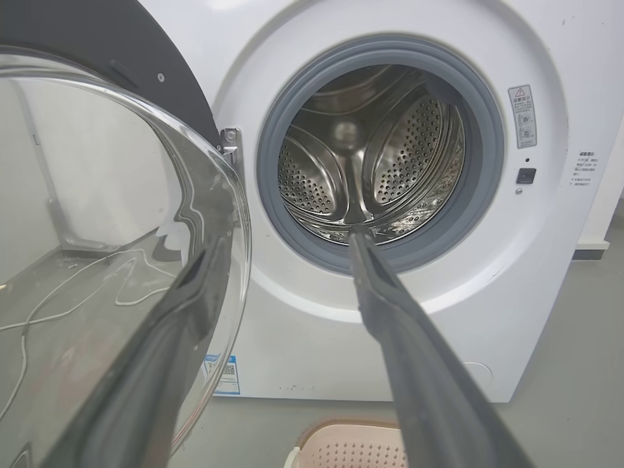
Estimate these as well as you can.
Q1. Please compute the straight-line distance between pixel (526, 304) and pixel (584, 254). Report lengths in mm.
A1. 906 mm

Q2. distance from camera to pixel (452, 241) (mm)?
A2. 506 mm

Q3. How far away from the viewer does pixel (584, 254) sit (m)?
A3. 1.184 m

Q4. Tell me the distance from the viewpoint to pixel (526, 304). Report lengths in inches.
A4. 21.2 in

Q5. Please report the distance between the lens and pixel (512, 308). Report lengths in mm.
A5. 540 mm

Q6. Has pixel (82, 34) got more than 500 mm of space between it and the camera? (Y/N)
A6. N

